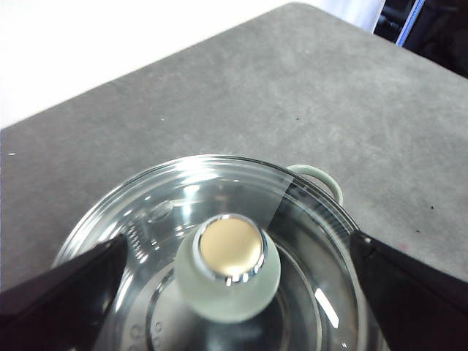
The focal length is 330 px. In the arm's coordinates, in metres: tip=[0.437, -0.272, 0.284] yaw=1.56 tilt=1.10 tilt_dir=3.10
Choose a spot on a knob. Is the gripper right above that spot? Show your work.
Knob: at (229, 265)
Where the gripper would land: (231, 323)
Offset right in the image ≈ -0.002 m
Offset up in the image ≈ 0.024 m
Image right, in the arm's axes = (cos(yaw), sin(yaw)) = (cos(1.56), sin(1.56)) = (0.011, 1.000)
Image up, in the arm's axes = (-sin(yaw), cos(yaw)) = (-1.000, 0.011)
Move = offset right * image right + offset up * image up = -0.002 * (0.011, 1.000) + 0.024 * (-1.000, 0.011) = (-0.024, -0.002) m
Goal = tip + move = (0.437, -0.272) + (-0.024, -0.002) = (0.413, -0.274) m
Distance to move = sqrt((-0.024)^2 + (-0.002)^2) = 0.024 m
Lined up (within 0.02 m)? 0.024 >= 0.02, so no
